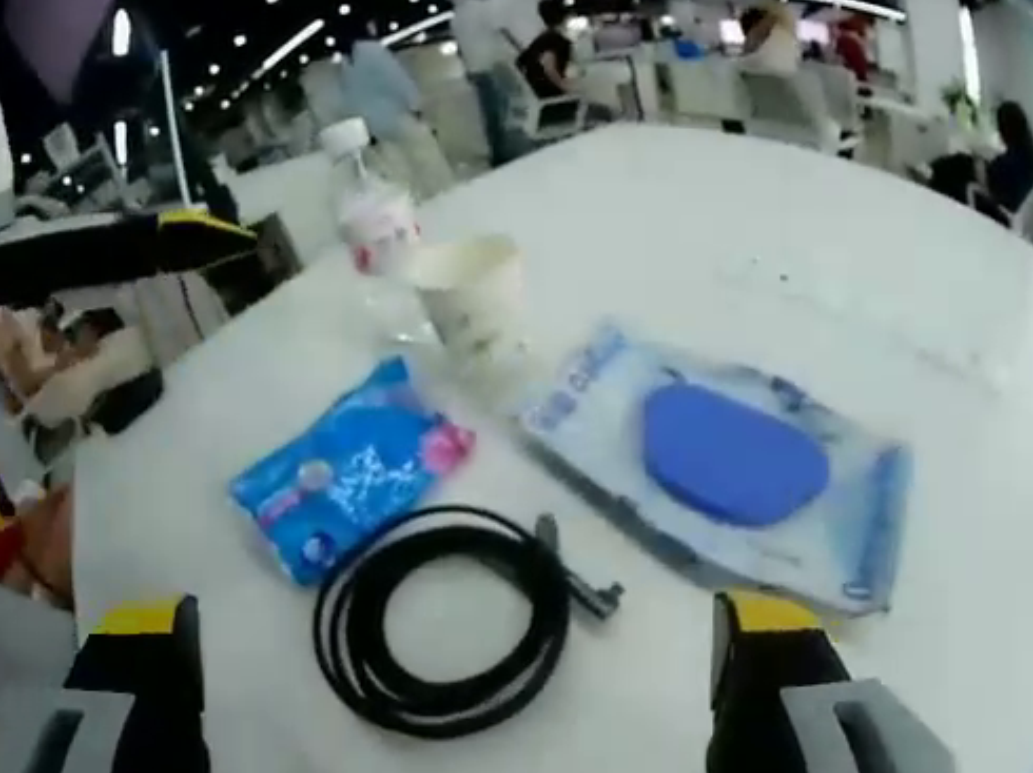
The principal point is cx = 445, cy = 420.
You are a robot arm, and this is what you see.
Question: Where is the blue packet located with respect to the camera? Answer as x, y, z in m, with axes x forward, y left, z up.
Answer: [0.239, 0.046, -0.030]

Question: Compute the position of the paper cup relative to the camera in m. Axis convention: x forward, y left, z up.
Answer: [0.248, -0.015, 0.049]

